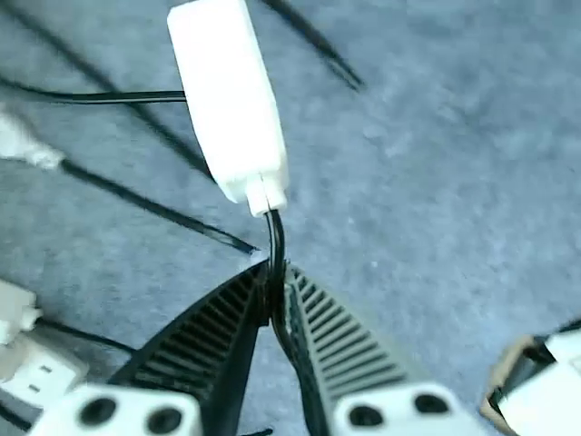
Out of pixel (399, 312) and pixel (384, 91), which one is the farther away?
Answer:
pixel (399, 312)
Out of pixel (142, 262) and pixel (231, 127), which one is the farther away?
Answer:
pixel (142, 262)
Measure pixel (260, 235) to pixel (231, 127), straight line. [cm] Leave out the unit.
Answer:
12.1
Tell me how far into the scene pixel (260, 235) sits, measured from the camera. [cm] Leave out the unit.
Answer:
23.4
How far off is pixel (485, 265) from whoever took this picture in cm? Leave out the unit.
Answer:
22.6
